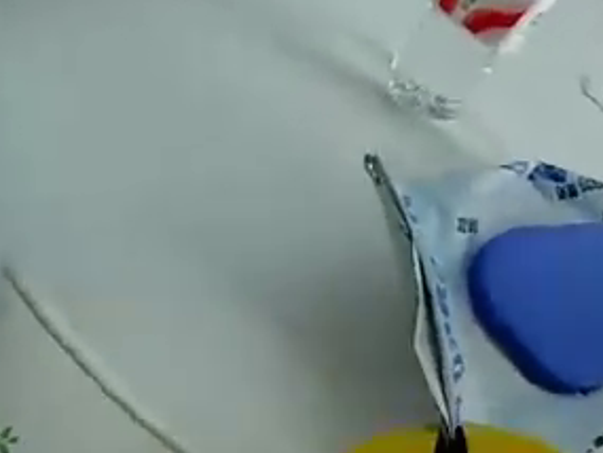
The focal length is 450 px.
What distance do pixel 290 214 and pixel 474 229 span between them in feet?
0.26

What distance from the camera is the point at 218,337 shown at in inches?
6.05

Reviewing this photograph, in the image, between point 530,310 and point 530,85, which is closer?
point 530,310

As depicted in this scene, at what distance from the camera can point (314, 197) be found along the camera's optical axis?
196mm

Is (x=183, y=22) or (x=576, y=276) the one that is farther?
(x=183, y=22)

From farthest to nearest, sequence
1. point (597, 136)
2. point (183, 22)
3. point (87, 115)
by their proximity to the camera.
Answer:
point (597, 136) → point (183, 22) → point (87, 115)

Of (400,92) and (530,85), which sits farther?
(530,85)

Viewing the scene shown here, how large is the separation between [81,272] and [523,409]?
0.17 m

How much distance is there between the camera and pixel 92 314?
0.14 meters

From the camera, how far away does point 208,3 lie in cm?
25.1

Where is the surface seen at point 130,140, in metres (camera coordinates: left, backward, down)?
(0.078, -0.186, -0.036)

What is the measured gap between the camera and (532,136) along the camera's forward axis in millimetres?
272

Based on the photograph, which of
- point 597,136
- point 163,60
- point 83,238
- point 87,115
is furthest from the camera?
point 597,136

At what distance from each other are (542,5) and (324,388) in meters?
0.19

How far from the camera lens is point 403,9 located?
31.4 cm

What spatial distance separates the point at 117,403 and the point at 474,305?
0.13 m

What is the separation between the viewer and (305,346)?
0.524 ft

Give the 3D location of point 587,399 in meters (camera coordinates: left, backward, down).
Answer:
(-0.111, -0.144, 0.073)

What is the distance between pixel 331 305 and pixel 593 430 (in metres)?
0.12

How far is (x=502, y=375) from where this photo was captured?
0.476 ft

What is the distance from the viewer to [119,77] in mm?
203

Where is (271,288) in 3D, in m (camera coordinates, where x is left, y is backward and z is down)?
(0.012, -0.169, 0.023)

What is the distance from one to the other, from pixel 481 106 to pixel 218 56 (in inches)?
6.75
